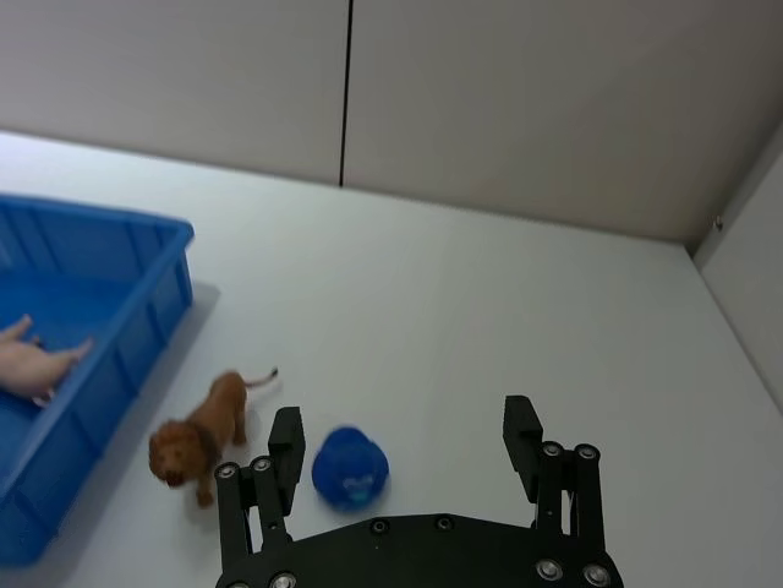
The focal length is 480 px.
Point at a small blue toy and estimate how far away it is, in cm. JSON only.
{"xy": [350, 464], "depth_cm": 27.4}
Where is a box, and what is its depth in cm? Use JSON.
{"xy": [122, 222], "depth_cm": 36.9}
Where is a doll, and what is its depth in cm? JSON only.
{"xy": [31, 364], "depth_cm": 30.6}
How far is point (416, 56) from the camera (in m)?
0.482
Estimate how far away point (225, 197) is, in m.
0.534
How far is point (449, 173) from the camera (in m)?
0.561
